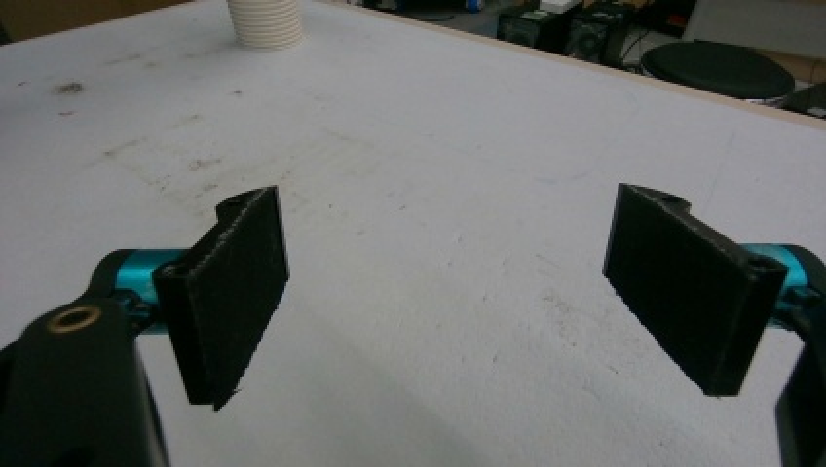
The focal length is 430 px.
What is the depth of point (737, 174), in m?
0.28
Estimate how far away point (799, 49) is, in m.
1.39
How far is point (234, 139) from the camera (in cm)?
31.8
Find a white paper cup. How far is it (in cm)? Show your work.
Location: (277, 28)
Edge pixels: (234, 25), (300, 25)
Apparent size = 300 − 234 = 66 px
Actual size ≈ 6.9 cm
Distance = focal length × actual size ÷ apparent size = 430 × 6.9 ÷ 66 = 45.0 cm
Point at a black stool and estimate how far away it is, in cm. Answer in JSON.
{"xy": [721, 69], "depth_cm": 94.8}
